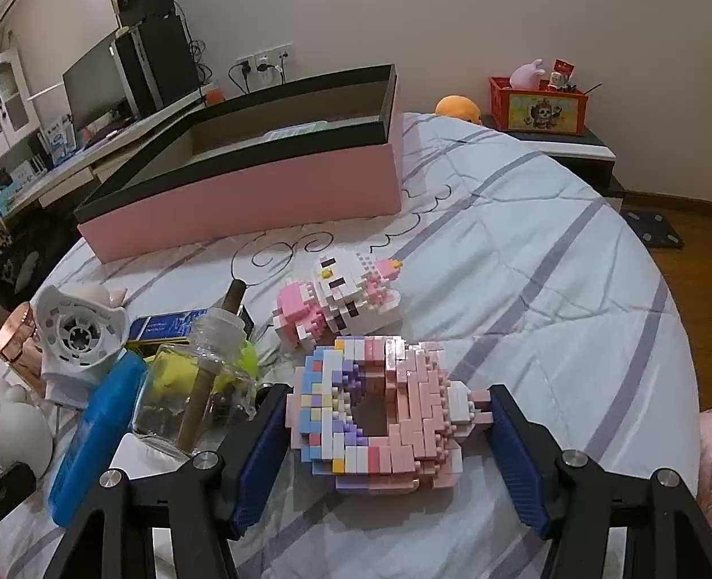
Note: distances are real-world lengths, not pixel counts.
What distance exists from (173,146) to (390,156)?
320 millimetres

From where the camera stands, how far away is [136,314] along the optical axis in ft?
0.634

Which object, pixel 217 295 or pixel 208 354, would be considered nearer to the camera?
pixel 208 354

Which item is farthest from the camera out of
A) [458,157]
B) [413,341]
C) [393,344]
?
[458,157]

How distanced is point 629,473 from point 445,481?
6.4 cm

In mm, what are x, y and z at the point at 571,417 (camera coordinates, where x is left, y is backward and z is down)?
(-72, -97, 43)

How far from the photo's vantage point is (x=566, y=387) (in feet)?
0.346

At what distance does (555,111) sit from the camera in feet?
3.006

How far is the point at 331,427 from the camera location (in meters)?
0.090

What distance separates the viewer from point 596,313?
12.4cm

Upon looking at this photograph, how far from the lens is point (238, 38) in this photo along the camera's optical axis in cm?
107.8

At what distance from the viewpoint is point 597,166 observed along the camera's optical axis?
0.866 metres

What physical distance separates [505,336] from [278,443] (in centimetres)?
9.2

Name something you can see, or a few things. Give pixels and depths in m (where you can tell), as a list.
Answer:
- brick cat [347, 293]: 0.131 m
- glass bottle [195, 390]
- pink brick-built donut [389, 418]

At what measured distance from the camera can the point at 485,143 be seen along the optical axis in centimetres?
25.8

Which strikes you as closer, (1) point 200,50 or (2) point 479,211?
(2) point 479,211

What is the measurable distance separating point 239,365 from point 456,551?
95 millimetres

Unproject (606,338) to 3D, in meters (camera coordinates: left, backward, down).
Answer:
(-0.101, -0.115, 0.019)
